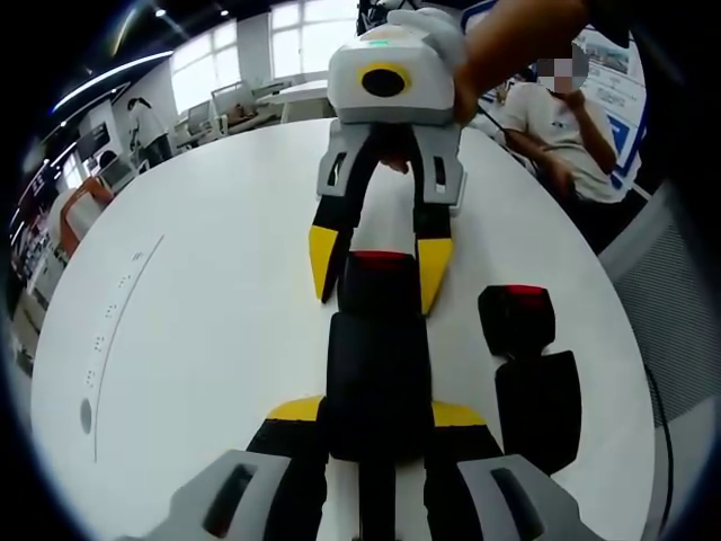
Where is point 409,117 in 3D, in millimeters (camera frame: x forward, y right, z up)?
(128, 26, 116)

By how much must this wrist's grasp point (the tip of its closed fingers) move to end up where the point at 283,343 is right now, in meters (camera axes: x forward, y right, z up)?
(0.024, -0.058, 0.027)

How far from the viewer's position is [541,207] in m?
0.262

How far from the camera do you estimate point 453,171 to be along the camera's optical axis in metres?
0.136

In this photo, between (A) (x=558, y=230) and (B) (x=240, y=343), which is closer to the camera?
(B) (x=240, y=343)

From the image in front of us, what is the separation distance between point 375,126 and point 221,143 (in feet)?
1.773

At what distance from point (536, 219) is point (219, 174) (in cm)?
47.2

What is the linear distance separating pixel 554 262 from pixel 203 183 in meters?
0.490

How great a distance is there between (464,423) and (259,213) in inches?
9.77

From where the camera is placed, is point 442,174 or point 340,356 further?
point 442,174

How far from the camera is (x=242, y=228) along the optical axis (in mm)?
208

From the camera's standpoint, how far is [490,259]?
19.0 cm

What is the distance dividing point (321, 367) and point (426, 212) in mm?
113

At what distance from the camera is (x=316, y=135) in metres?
0.389

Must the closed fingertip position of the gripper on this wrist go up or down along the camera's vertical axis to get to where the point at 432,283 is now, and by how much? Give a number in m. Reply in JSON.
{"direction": "up", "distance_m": 0.064}

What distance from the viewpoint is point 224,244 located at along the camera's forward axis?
0.194 metres

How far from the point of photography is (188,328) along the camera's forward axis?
13.9cm

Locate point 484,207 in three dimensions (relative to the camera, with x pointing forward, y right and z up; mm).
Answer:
(242, 131, 96)

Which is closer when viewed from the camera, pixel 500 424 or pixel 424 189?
pixel 500 424

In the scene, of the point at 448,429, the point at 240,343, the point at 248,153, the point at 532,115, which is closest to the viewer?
the point at 448,429

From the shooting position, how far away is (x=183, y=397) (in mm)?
109

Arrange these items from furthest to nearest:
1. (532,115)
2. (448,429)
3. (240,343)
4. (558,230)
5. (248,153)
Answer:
1. (532,115)
2. (248,153)
3. (558,230)
4. (240,343)
5. (448,429)

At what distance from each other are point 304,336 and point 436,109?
0.166m

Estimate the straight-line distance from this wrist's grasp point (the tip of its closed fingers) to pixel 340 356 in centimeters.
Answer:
3.3

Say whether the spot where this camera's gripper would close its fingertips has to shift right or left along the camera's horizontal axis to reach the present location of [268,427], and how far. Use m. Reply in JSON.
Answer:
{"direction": "left", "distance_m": 0.041}

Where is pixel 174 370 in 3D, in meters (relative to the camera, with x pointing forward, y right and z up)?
(0.119, -0.138, -0.055)

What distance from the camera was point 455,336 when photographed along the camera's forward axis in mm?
146
